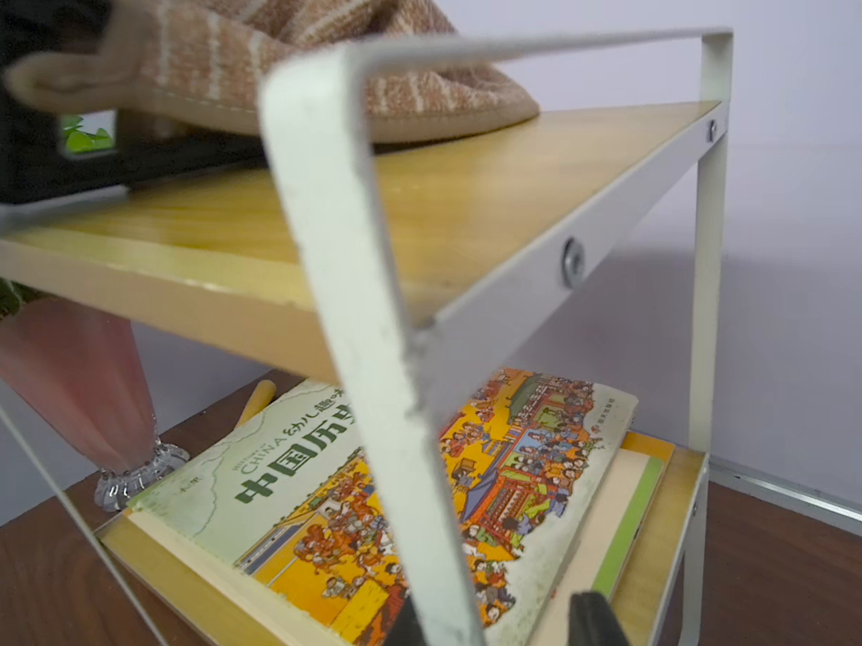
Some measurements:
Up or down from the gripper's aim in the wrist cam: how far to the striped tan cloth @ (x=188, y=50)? up: 94 mm
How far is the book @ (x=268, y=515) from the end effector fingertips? roughly 203 mm
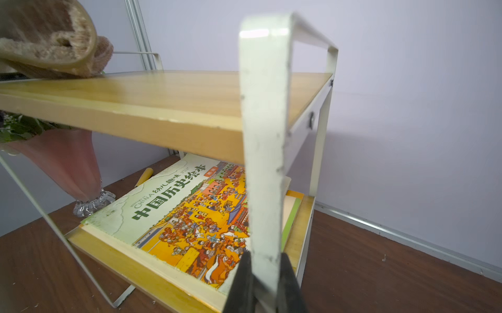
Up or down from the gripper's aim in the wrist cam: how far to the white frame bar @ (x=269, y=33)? up: 94 mm
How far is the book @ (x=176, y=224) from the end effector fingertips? roughly 180 mm
